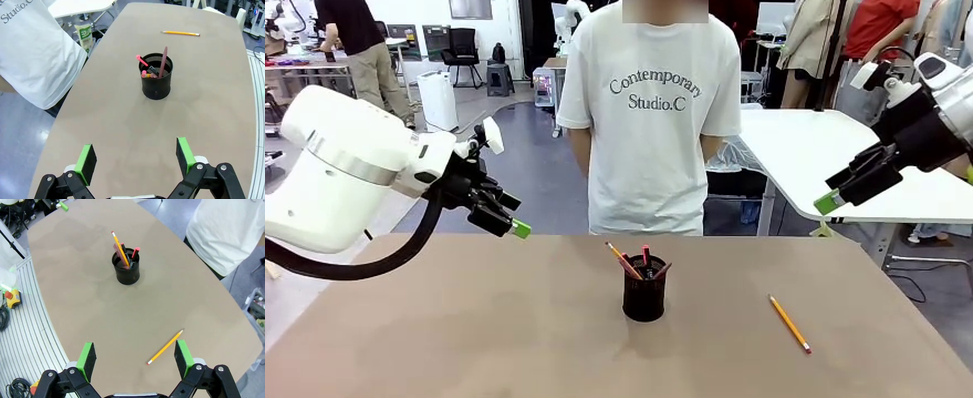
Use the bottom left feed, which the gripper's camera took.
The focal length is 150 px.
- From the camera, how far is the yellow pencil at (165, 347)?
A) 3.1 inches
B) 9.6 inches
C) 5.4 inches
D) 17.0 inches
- D
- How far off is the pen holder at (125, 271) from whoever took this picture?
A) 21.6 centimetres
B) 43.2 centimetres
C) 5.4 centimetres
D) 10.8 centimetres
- B
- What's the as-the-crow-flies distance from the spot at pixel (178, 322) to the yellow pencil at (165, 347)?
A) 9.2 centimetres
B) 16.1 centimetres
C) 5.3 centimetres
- A
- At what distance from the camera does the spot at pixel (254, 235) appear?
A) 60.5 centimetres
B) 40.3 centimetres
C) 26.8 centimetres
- B
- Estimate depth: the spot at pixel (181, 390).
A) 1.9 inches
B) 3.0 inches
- B
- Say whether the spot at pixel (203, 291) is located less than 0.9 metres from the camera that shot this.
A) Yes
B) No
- A
